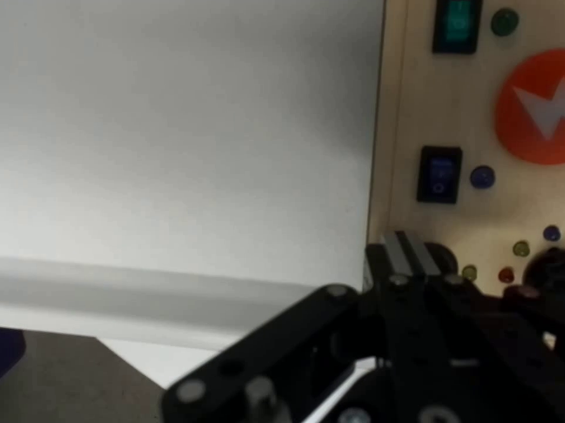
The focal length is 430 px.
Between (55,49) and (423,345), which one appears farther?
(55,49)

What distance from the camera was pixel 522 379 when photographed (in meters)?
0.081

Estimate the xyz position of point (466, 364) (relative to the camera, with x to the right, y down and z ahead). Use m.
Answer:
(0.043, 0.036, 0.097)

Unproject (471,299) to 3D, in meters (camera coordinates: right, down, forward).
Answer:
(0.053, 0.025, 0.117)

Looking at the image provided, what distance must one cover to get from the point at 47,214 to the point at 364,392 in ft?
0.652

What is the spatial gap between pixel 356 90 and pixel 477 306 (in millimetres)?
107

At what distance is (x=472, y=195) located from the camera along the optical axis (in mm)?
160

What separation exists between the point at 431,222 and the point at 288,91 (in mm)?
83

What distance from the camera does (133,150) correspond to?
0.210 m

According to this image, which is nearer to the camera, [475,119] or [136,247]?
[475,119]

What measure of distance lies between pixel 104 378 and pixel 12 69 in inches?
42.42

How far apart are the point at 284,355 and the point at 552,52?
0.135 m

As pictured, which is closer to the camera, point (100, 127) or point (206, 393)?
point (206, 393)

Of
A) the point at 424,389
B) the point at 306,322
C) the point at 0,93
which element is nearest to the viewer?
the point at 424,389

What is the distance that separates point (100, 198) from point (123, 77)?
6.0 cm

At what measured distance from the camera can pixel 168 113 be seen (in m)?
0.202

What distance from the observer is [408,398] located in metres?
0.074

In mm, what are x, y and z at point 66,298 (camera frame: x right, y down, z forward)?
(-108, 44, 227)

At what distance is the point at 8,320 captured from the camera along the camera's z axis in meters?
0.225

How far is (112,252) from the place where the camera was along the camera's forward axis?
229 mm

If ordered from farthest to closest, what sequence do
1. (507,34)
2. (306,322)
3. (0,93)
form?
(0,93), (507,34), (306,322)

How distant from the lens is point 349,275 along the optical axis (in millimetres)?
207

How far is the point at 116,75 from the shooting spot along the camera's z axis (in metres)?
0.202
